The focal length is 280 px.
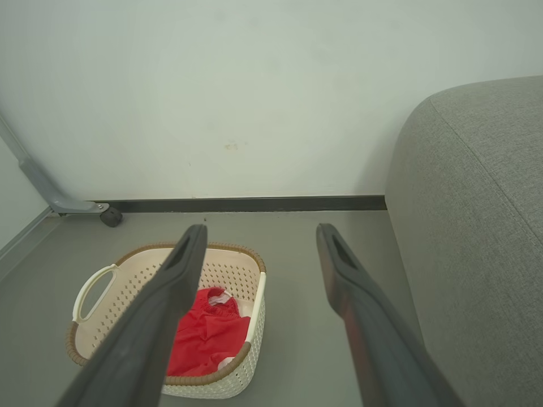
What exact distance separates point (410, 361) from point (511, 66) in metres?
0.64

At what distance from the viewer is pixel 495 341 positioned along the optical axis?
209 mm

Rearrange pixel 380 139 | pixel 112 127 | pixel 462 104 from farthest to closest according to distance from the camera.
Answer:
1. pixel 112 127
2. pixel 380 139
3. pixel 462 104

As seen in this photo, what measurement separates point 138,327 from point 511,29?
0.66m

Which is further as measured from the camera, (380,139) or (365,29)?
(380,139)

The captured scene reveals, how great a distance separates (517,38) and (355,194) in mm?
406

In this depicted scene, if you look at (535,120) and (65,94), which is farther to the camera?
(65,94)

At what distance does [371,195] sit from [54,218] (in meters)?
0.99

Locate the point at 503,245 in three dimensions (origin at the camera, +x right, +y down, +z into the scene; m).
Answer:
(0.197, 0.035, 0.229)

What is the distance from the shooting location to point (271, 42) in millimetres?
542

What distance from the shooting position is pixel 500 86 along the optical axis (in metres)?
0.40

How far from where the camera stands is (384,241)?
0.64 meters

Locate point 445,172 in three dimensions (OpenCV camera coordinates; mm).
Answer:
(210, -38, 336)

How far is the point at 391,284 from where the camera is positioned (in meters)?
0.55

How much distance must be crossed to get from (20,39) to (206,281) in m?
0.68

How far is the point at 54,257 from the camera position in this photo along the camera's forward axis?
78.7 cm

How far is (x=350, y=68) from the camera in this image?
1.779 ft

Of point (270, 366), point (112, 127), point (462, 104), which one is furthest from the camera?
point (112, 127)

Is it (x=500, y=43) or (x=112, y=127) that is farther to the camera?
(x=112, y=127)

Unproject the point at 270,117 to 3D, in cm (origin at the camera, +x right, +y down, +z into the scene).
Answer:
(-0.2, -18.8, 63.0)

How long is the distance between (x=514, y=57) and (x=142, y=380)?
0.67 metres

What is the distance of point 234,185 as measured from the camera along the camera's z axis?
0.77m

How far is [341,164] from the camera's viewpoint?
0.67m
